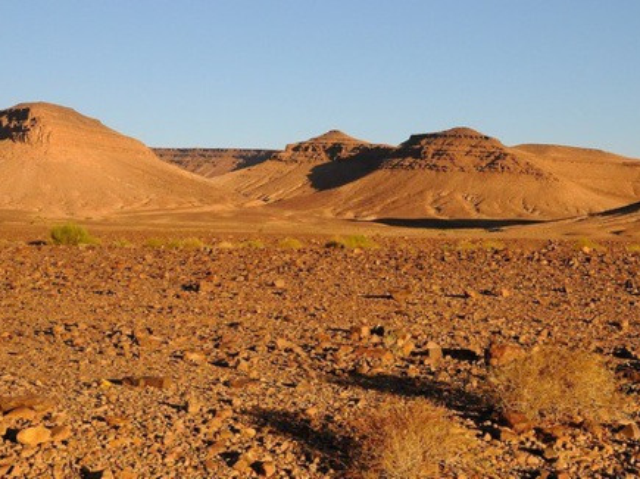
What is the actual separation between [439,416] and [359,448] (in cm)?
68

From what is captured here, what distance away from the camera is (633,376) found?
364 inches

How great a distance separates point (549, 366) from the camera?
8.28 m

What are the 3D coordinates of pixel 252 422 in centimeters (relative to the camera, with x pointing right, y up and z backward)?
(-55, -149, -782)

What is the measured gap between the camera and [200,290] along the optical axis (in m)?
17.2

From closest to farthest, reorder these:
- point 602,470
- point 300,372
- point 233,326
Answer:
1. point 602,470
2. point 300,372
3. point 233,326

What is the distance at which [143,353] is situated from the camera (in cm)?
1081

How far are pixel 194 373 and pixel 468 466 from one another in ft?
12.3

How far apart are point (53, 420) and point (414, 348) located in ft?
15.3

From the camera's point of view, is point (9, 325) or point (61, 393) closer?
point (61, 393)

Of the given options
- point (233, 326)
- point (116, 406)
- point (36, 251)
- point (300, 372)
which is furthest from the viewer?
point (36, 251)

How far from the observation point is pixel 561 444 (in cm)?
721

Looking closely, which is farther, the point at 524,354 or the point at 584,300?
the point at 584,300

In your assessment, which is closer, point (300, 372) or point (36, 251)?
point (300, 372)

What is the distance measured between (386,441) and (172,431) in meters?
1.84

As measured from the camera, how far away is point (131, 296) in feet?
54.3

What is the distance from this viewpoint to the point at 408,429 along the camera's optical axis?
673 centimetres

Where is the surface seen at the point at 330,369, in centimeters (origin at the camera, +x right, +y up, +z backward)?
(11, -135, -995)

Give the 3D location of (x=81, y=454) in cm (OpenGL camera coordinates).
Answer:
(-171, -155, -698)

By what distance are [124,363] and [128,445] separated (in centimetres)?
313

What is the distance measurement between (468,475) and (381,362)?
378 cm

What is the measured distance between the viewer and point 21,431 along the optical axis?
715 centimetres

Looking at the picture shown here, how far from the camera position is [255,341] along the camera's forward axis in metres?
11.7
